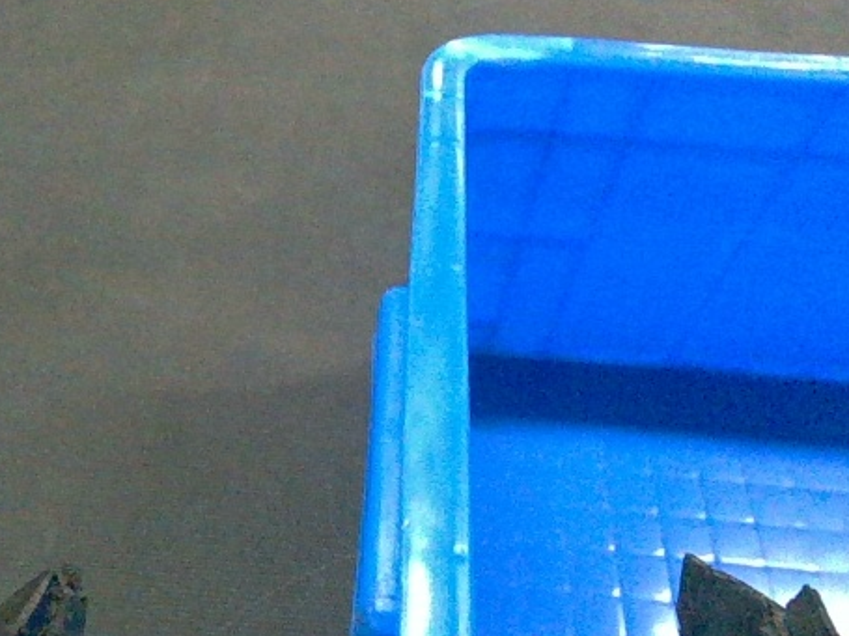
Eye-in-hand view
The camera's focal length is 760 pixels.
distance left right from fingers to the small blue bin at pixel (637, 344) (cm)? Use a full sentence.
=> In the left-right direction, the small blue bin at pixel (637, 344) is displaced from the claw by 14.9cm right.
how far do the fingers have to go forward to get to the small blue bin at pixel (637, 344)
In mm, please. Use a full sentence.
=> To be level with the small blue bin at pixel (637, 344), the gripper must still advance 269mm.
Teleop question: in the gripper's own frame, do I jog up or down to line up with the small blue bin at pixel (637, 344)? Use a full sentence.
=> To aim directly at the small blue bin at pixel (637, 344), the end effector must shift, in its own frame, down.
